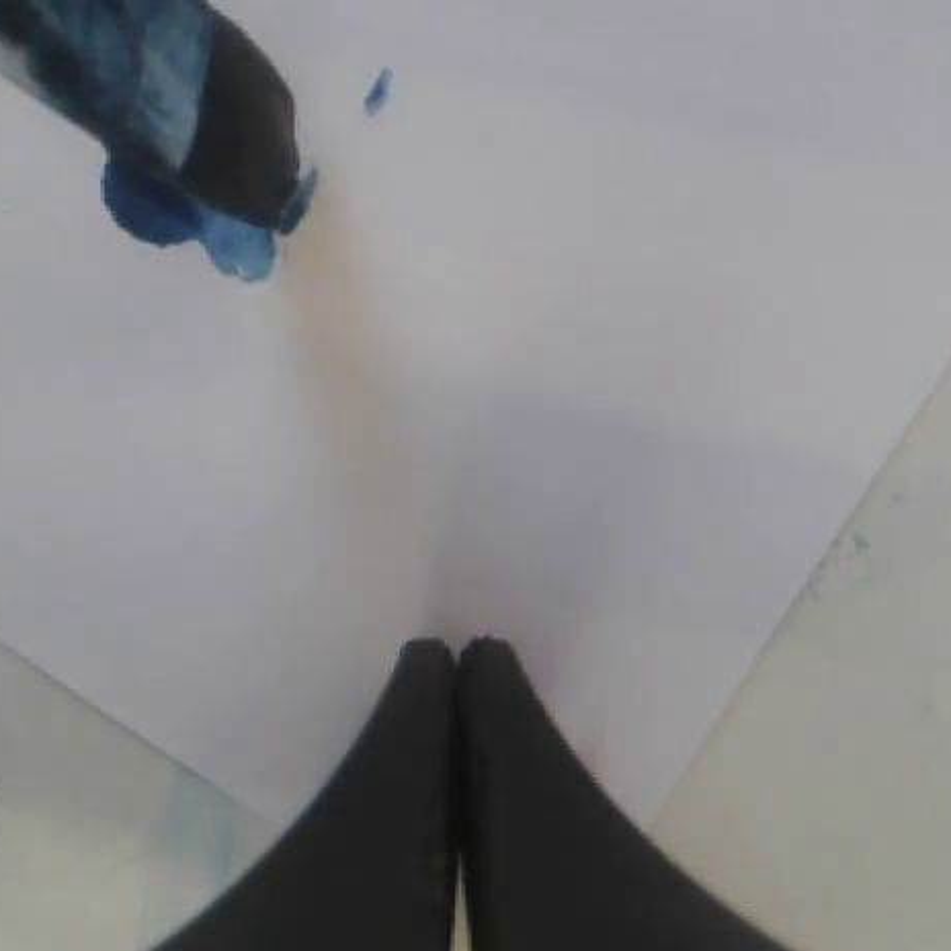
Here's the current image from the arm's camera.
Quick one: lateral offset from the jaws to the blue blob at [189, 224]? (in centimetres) From here, 3.4 centimetres to the left.
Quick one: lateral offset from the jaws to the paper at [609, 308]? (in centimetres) From here, 2.1 centimetres to the right.
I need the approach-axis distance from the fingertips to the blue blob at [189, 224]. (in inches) I'd say 1.3 inches.
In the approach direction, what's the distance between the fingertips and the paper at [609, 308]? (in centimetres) Roughly 3.3 centimetres.
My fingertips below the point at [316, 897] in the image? No.
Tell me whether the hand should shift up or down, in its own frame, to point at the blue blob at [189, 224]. Shift up.
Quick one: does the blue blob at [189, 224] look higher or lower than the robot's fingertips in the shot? In the shot, the blue blob at [189, 224] appears higher than the robot's fingertips.
